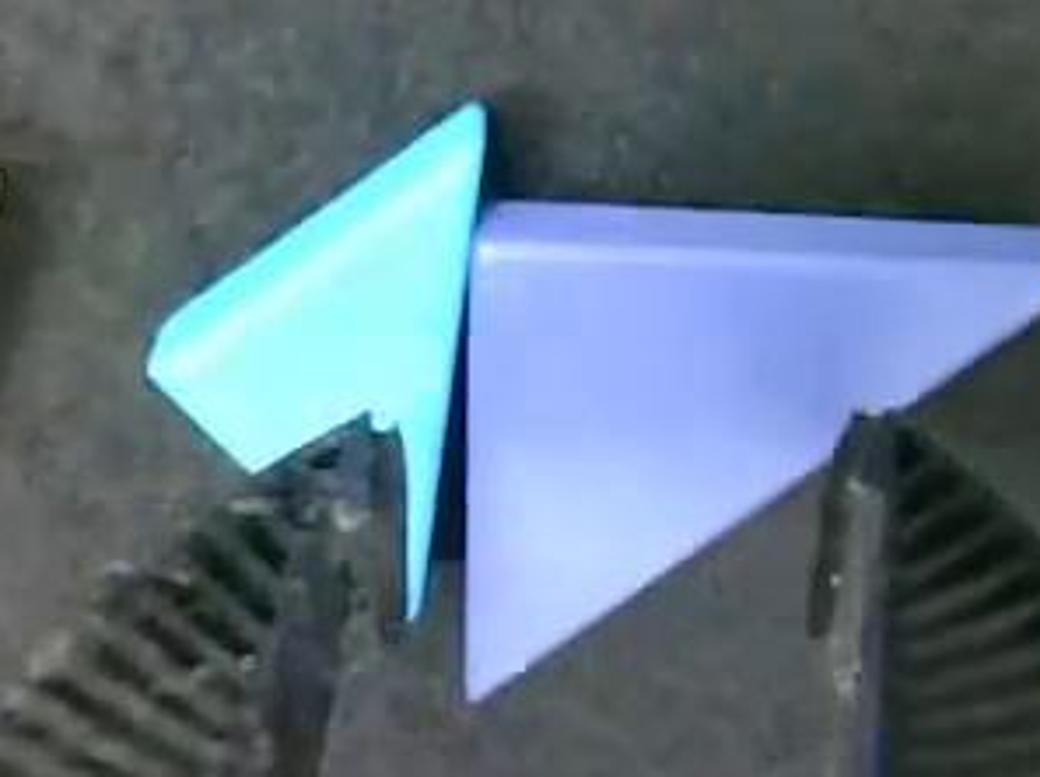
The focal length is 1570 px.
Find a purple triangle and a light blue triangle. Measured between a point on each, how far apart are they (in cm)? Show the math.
Purple triangle: pixel (684, 365), depth ≈ 12.8 cm
Light blue triangle: pixel (323, 334), depth ≈ 12.8 cm
Difference in the image plane ≈ 2.9 cm
Depth difference = 12.8 - 12.8 = 0.0 cm
Straight-line distance = sqrt(difference in the image plane^2 + depth difference^2) = sqrt(2.9^2 + 0.0^2) = 2.9 cm
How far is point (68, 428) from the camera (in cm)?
14.3
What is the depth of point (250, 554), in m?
0.111
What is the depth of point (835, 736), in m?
0.156
